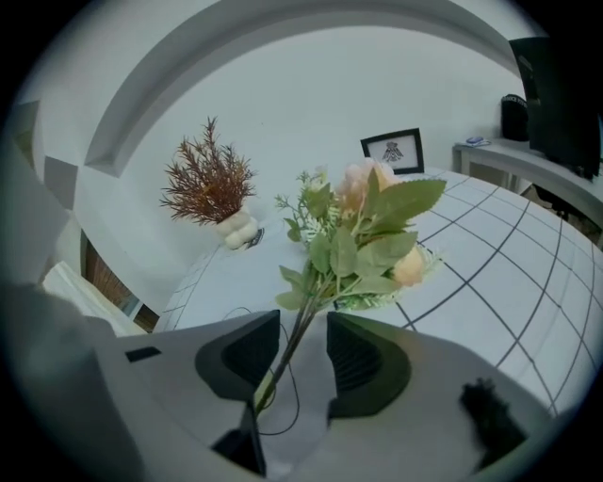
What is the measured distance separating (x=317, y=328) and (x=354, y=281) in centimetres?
5.6

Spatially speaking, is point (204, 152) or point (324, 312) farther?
point (204, 152)

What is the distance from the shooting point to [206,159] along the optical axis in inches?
9.44

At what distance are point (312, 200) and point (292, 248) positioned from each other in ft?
0.398

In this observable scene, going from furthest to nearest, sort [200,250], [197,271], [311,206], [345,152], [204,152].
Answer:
1. [200,250]
2. [345,152]
3. [197,271]
4. [204,152]
5. [311,206]

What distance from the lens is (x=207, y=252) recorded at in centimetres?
44.9

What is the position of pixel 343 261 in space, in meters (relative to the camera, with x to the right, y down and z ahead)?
(0.030, 0.016, 0.105)

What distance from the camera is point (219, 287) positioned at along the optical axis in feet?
0.779

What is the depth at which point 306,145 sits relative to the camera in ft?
1.406

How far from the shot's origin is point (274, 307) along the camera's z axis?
15.6cm

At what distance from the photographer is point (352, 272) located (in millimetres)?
105

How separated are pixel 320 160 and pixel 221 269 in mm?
456

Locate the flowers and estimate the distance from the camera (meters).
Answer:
(363, 221), 0.106 meters

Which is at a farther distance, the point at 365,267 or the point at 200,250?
the point at 200,250

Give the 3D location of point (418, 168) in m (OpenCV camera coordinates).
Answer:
(0.290, -0.183, 0.279)

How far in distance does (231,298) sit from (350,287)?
0.605 feet

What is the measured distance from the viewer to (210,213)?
290 millimetres

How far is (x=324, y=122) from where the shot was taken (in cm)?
39.2
